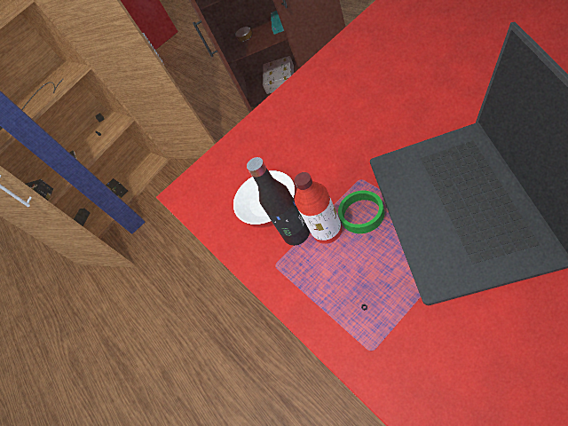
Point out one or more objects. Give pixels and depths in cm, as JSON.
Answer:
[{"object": "bottle", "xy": [279, 204], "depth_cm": 74.0}, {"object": "laptop", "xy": [512, 181], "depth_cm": 75.0}]

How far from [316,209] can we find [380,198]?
0.528 feet

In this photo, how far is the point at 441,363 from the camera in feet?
2.069

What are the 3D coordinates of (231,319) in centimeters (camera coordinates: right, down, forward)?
(-20.2, 41.1, 156.6)

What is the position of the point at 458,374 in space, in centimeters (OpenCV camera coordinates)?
(26.9, 24.7, 61.5)

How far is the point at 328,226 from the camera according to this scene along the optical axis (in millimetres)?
781

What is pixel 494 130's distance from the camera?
787mm

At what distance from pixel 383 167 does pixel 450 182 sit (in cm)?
14.3

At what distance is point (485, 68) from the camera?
3.113 ft

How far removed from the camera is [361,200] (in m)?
0.856

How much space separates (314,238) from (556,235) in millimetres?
423

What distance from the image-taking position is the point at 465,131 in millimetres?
851

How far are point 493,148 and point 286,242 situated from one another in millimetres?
462

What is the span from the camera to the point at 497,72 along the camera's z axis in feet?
2.448

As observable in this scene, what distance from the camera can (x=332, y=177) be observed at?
0.921 m
